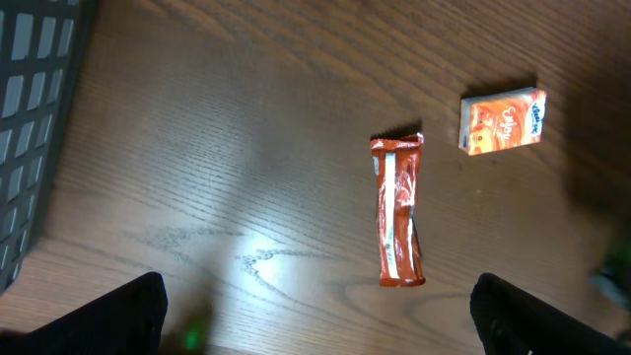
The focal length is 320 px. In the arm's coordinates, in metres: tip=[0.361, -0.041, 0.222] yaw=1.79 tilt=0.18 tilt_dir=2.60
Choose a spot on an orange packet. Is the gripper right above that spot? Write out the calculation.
Orange packet: at (503, 116)
Spot straight below the gripper: (287, 137)
Offset right in the image: about 0.200 m
Offset up in the image: about 0.023 m
Image right, in the arm's axes = (cos(yaw), sin(yaw)) = (cos(1.79), sin(1.79)) = (-0.217, 0.976)
Image up, in the arm's axes = (-sin(yaw), cos(yaw)) = (-0.976, -0.217)
Move = offset right * image right + offset up * image up = 0.200 * (-0.217, 0.976) + 0.023 * (-0.976, -0.217) = (-0.066, 0.190) m
Goal = tip + move = (0.361, -0.041) + (-0.066, 0.190) = (0.295, 0.149) m
Distance to move = sqrt((-0.066)^2 + 0.190^2) = 0.201 m
Lined up (within 0.02 m)? 0.201 >= 0.02, so no
